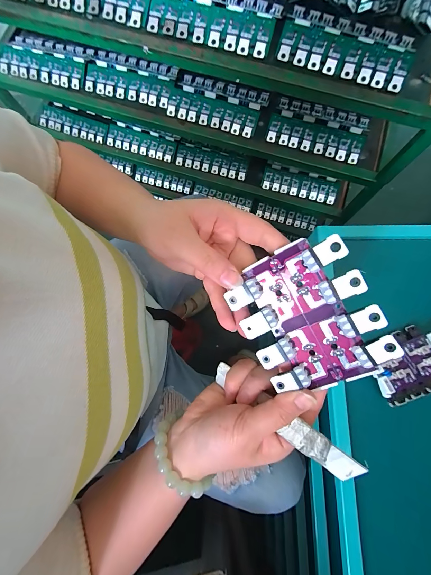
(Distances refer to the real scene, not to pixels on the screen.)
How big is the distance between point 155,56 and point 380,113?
13.30 inches

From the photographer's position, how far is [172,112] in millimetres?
521

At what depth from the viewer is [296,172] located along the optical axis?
2.083 feet

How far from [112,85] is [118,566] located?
0.74 meters

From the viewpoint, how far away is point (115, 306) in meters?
0.23

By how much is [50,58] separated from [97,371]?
0.67 metres

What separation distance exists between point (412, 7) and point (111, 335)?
0.62m

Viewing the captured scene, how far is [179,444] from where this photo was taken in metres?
0.23

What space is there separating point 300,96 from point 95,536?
0.58 meters

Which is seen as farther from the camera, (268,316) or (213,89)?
(213,89)

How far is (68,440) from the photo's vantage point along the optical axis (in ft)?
0.61

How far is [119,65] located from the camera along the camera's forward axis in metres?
0.53

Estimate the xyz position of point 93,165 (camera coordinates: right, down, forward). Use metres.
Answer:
(-0.139, -0.139, 0.297)

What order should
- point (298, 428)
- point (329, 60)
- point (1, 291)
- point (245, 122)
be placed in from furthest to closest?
point (245, 122)
point (329, 60)
point (298, 428)
point (1, 291)

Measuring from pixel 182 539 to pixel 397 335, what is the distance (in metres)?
0.68

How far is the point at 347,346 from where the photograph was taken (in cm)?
18.4

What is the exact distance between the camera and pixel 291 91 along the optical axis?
1.228 ft

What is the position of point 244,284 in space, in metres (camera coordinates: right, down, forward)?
(0.022, -0.002, 0.195)

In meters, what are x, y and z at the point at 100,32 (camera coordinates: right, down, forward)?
(-0.168, -0.372, 0.380)

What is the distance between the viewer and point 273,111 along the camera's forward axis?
506 millimetres

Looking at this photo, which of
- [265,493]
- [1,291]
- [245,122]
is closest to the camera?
[1,291]

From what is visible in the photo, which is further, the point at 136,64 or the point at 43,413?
the point at 136,64

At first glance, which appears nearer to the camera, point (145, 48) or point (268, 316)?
point (268, 316)
